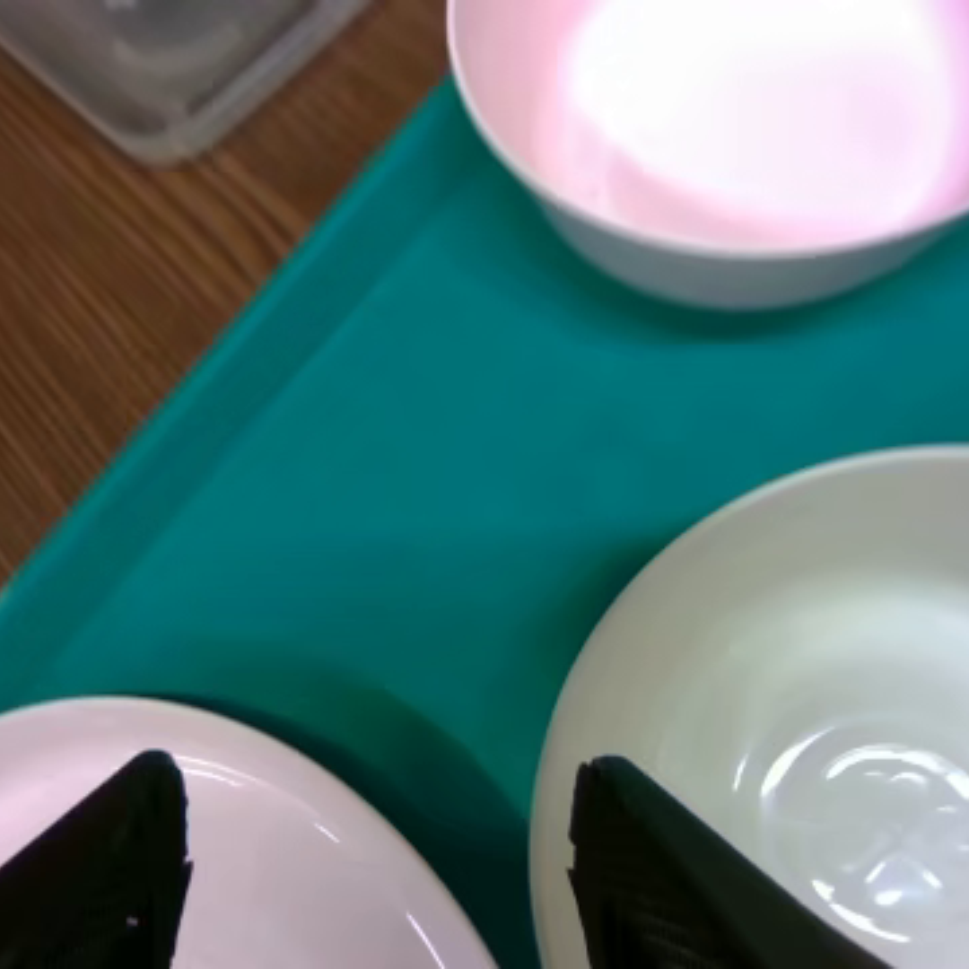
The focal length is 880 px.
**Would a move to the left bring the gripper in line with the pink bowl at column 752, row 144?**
No

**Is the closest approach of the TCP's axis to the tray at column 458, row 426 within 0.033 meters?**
Yes

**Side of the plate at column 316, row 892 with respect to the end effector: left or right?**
Left

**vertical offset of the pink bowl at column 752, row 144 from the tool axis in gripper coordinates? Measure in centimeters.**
Up by 5.9 centimeters

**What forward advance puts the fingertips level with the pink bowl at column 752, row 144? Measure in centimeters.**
14.3 centimeters

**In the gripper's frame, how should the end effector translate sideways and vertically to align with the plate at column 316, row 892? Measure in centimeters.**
Left by 1.2 centimeters; down by 7.0 centimeters

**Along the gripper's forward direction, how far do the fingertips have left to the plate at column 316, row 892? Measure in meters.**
0.047 meters

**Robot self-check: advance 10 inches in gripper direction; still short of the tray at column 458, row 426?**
No

